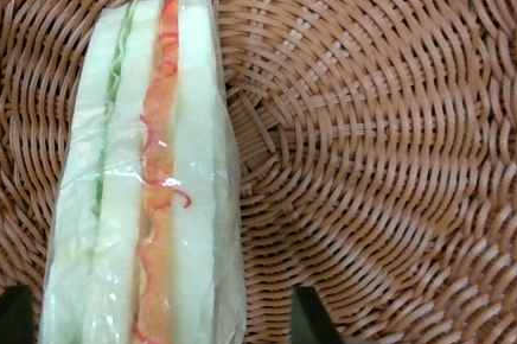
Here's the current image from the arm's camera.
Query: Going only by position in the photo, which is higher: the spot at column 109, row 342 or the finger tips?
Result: The finger tips are higher in the photo.
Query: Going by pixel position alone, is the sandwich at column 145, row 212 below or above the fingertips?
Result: In the camera image, the sandwich at column 145, row 212 is above the fingertips.
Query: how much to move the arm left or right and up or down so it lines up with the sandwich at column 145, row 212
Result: I'd say 0.4 cm left and 3.9 cm up.
